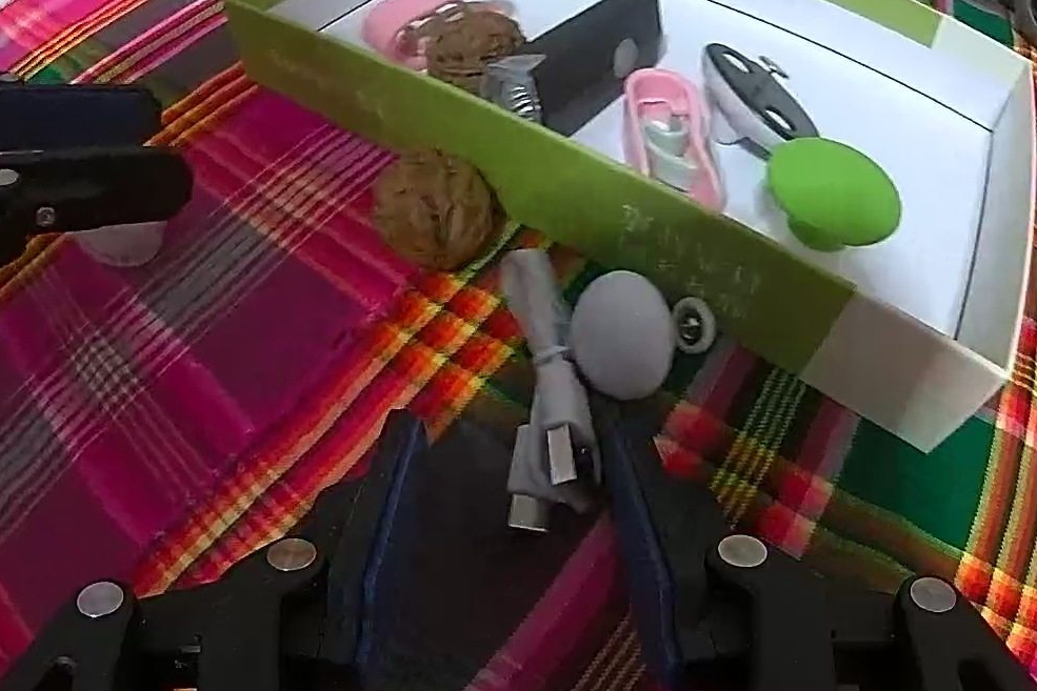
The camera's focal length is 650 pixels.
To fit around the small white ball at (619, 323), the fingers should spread 22 mm.
